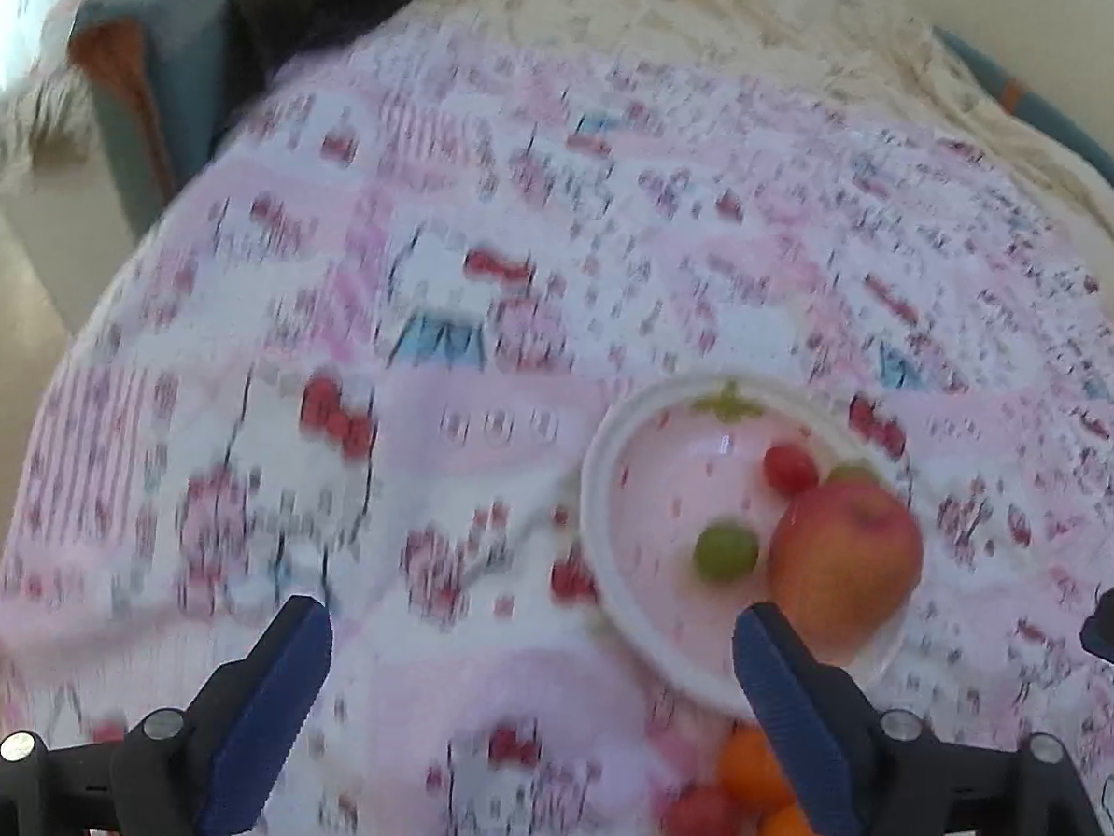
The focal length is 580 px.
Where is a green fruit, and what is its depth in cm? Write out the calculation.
Position in the image: (726, 550)
Endpoints: (726, 519), (726, 583)
Size in pixels = 583 - 519 = 64 px
Physical size: about 3.1 cm
Depth = focal length * physical size / size in pixels = 580 * 3.1 / 64 = 28.1 cm
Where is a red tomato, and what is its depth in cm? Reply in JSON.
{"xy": [700, 824], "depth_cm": 18.5}
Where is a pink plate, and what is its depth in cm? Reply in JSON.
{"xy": [674, 457], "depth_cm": 31.1}
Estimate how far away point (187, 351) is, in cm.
26.7
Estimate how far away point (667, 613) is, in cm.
26.2
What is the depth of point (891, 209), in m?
0.494
